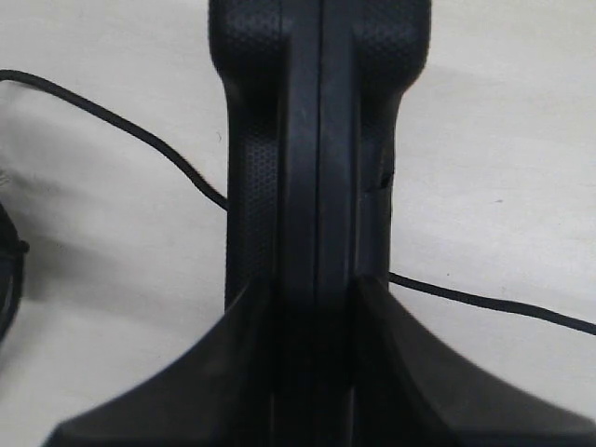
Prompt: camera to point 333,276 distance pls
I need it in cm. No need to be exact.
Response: About 11 cm.

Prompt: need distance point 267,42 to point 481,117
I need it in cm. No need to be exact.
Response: About 26 cm.

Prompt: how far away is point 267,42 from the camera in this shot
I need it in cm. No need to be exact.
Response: About 12 cm.

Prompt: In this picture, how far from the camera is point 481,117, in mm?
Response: About 332 mm.

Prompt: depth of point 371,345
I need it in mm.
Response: About 80 mm.

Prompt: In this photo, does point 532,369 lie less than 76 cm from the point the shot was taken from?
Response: Yes.

